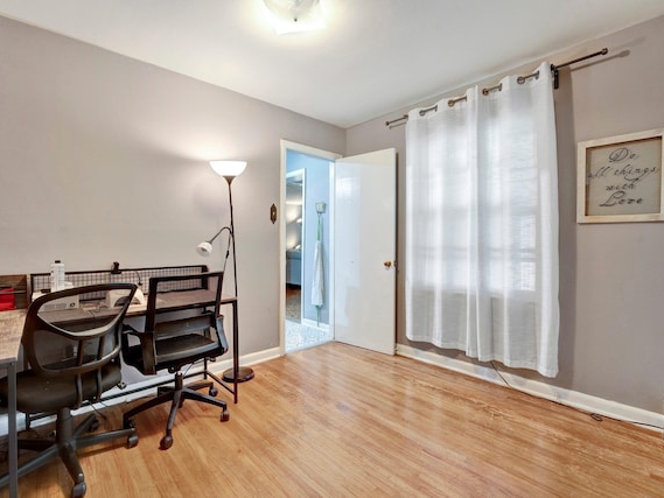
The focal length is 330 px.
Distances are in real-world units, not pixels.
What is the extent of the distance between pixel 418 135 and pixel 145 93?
2303mm

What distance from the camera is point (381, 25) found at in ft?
6.66

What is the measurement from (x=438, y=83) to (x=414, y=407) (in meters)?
2.60

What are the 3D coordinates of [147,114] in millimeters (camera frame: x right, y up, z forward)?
(-1391, 1011, 2406)

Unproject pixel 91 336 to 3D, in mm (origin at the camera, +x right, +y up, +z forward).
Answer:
(-1106, -402, 1455)

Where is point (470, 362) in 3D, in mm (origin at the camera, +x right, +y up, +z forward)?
(1196, -980, 2909)

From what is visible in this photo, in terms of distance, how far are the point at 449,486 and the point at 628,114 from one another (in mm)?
2460

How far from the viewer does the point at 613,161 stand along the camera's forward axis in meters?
2.23

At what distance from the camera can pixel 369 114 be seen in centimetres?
353

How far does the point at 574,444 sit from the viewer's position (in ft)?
6.38

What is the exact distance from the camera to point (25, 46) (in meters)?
1.91

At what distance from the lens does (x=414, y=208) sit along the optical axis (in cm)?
312

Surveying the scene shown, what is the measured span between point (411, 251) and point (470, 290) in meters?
0.64

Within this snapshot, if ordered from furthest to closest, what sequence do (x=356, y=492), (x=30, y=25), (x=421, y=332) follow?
(x=421, y=332), (x=30, y=25), (x=356, y=492)

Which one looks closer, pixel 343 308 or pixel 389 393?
pixel 389 393

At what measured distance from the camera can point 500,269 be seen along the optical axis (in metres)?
2.63

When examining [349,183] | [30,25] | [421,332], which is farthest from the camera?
[349,183]

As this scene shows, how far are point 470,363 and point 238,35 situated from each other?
308cm

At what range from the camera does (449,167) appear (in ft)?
9.51

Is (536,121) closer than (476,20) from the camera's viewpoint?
No

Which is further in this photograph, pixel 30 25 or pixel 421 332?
pixel 421 332

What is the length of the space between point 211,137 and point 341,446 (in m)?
2.51

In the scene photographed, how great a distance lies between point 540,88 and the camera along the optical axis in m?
2.39
